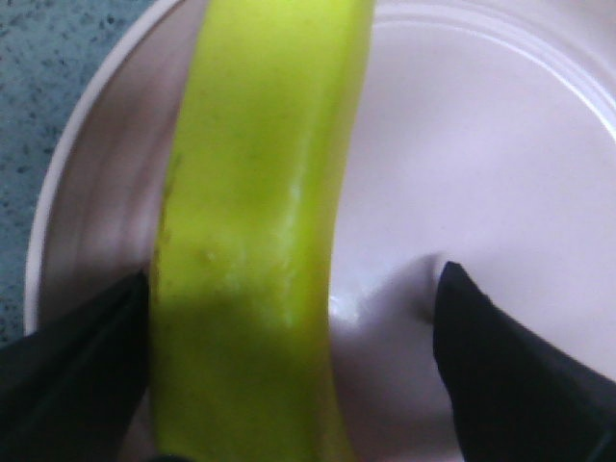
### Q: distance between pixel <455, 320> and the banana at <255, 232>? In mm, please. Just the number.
53

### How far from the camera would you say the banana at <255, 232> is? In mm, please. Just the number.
90

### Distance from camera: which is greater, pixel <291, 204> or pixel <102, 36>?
pixel <102, 36>

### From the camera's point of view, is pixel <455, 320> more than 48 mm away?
yes

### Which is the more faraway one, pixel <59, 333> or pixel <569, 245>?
pixel <569, 245>

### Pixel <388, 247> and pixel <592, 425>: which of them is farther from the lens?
pixel <388, 247>

